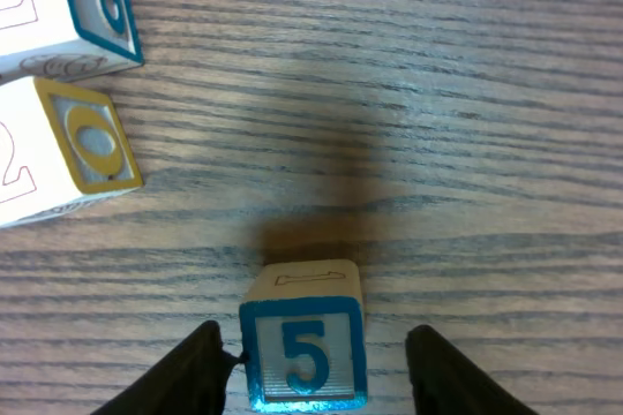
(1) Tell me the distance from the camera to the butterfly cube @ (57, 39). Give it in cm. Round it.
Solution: 8
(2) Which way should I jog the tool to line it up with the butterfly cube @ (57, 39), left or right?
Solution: left
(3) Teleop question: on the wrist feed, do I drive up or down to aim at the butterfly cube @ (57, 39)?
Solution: up
